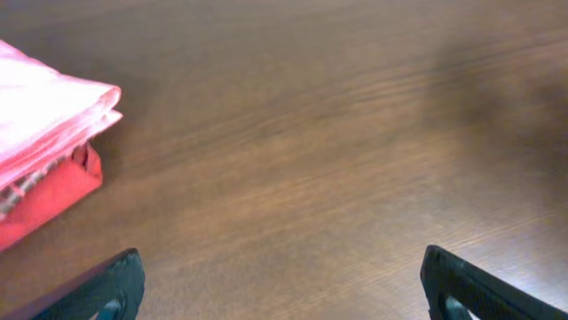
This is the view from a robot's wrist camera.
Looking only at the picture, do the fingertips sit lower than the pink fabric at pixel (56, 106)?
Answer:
yes
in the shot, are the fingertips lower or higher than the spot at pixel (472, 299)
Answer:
higher
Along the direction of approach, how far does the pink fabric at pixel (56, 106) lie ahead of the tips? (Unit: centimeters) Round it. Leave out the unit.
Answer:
17
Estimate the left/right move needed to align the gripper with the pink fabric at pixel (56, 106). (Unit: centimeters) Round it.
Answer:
left: 20
